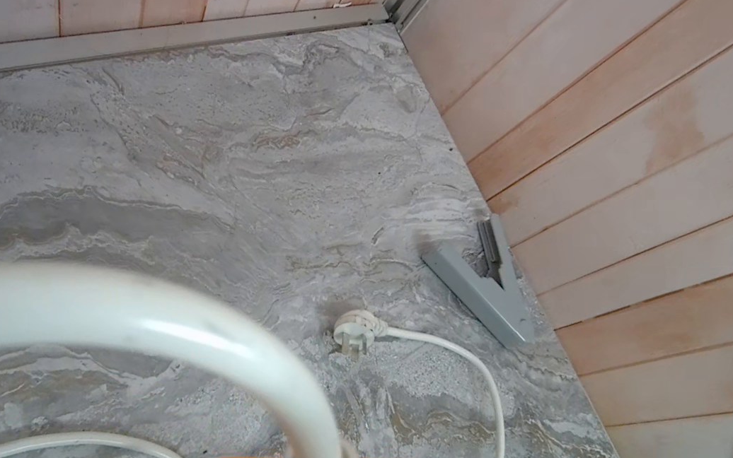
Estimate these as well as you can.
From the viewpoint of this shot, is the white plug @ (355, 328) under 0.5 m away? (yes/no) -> Yes
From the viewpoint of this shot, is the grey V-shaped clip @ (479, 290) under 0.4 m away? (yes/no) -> No
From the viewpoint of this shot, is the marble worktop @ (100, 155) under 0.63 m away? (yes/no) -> Yes
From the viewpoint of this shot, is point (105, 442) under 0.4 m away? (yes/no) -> Yes
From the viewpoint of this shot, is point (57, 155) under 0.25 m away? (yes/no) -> No
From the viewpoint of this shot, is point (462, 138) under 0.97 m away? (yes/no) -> Yes
